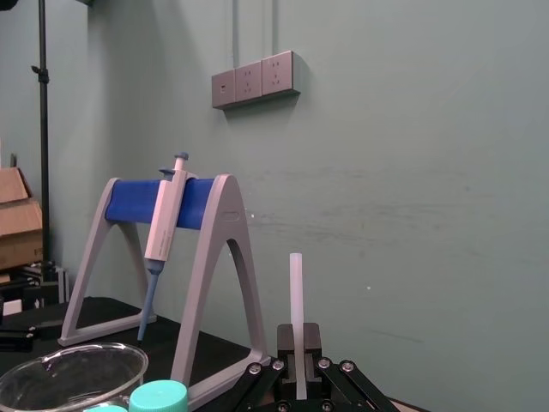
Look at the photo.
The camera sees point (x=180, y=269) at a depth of 42in.
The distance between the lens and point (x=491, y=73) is 22in.
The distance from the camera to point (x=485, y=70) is 22in.
